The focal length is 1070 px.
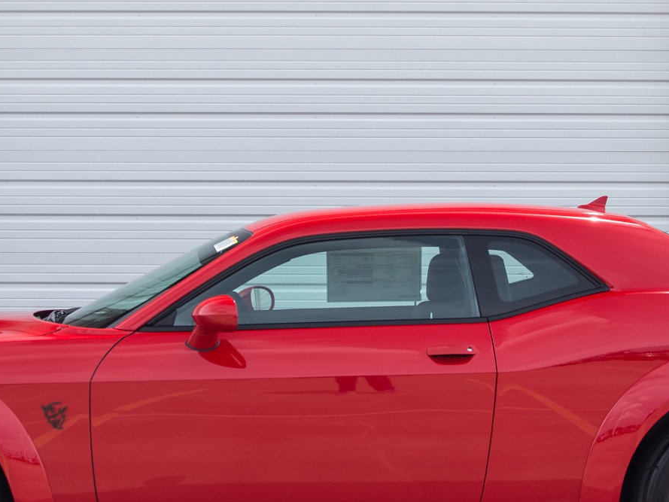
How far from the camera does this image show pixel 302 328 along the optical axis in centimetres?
381

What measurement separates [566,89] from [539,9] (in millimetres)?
576

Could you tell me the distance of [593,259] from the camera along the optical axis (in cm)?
396

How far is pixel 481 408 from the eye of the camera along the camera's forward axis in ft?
12.2

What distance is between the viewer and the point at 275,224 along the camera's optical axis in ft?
13.3

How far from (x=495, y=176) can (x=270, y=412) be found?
383 centimetres

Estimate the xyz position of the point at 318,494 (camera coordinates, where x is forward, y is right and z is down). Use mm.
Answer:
(3719, -54, 846)

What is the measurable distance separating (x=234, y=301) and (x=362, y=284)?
496 mm

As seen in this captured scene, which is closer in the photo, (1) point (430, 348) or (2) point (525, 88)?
(1) point (430, 348)

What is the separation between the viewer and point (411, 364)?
3.72 meters

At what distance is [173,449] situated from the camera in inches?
145

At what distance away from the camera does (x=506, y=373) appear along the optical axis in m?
3.72

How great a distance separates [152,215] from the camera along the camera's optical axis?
7074 millimetres

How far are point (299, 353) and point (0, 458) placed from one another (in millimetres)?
1091

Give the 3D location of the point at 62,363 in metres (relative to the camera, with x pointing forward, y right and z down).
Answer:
(3.76, -0.95, 0.39)

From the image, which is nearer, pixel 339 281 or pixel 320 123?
pixel 339 281

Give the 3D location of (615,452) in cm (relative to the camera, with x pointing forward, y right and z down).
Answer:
(373, 98, 70)

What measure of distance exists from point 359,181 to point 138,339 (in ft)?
11.6

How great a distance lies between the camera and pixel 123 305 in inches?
158

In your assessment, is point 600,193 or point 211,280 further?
point 600,193

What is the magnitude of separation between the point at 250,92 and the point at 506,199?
185cm
